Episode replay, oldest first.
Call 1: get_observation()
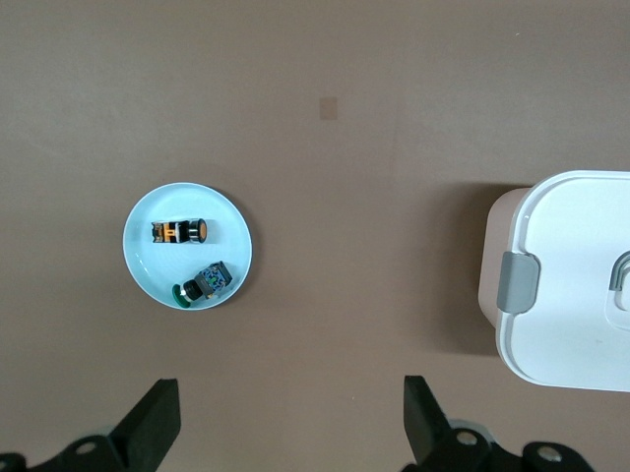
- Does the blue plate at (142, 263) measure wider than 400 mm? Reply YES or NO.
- NO
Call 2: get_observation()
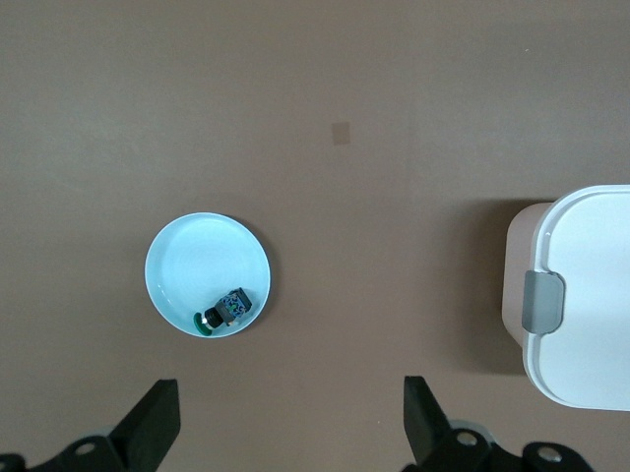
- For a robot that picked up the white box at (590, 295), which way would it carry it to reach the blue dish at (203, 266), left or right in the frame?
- left
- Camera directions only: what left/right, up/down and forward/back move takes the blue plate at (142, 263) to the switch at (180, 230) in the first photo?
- 73 mm right, 47 mm up and 44 mm back
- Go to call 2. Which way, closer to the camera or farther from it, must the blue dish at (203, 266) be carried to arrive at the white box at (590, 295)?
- closer
